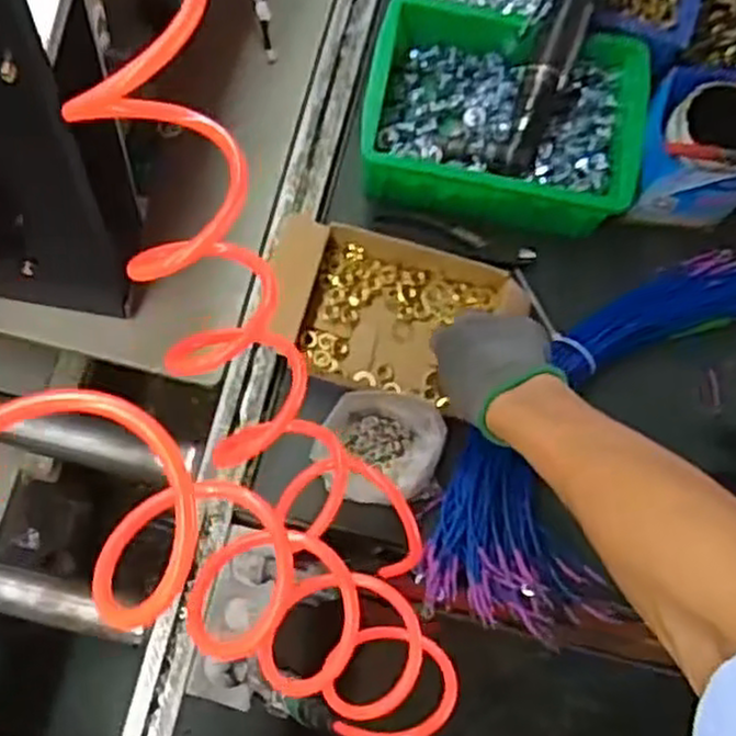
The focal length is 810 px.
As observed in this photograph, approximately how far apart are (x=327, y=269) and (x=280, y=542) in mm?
422

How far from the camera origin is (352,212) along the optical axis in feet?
2.665

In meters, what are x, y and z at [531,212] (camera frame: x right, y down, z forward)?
(0.145, -0.137, 0.773)

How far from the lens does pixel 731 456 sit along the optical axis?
0.785 meters

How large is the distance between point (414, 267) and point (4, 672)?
3.206 ft

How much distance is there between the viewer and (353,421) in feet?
2.388

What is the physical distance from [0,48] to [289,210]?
1.303 ft

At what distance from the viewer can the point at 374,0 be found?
2.969 ft

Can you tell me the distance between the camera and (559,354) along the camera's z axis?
764 mm

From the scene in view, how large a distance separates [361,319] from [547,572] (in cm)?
27.7

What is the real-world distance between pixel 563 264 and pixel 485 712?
2.756 feet

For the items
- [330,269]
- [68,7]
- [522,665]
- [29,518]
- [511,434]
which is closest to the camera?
[68,7]

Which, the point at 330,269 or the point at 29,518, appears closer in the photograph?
the point at 330,269

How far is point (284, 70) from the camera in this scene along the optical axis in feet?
2.819

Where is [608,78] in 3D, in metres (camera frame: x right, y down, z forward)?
(0.225, -0.270, 0.837)

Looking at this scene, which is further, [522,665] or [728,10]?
[522,665]

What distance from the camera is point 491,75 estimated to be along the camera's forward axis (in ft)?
2.770

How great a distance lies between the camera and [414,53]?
0.842m

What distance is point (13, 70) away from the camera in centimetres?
44.0

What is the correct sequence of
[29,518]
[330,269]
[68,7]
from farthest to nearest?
[29,518], [330,269], [68,7]

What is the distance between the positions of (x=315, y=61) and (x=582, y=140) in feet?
0.920

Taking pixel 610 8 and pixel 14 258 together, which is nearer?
pixel 14 258

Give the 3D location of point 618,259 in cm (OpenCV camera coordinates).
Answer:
(23.6, -9.9, 81.8)
